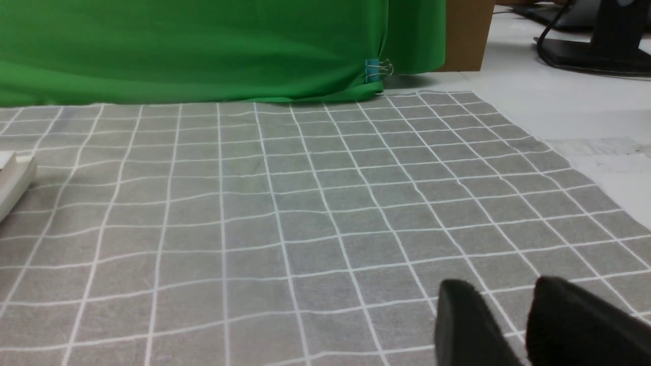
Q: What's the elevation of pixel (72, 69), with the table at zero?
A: 1.5 inches
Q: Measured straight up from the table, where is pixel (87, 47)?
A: 2.6 inches
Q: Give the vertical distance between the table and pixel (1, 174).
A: 1.2 inches
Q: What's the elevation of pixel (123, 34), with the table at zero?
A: 3.2 inches
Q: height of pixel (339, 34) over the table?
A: 3.1 inches
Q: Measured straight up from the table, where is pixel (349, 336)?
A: 0.0 inches
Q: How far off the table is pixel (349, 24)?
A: 3.6 inches
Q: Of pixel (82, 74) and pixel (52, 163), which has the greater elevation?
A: Pixel (82, 74)
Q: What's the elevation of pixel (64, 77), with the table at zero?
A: 1.2 inches
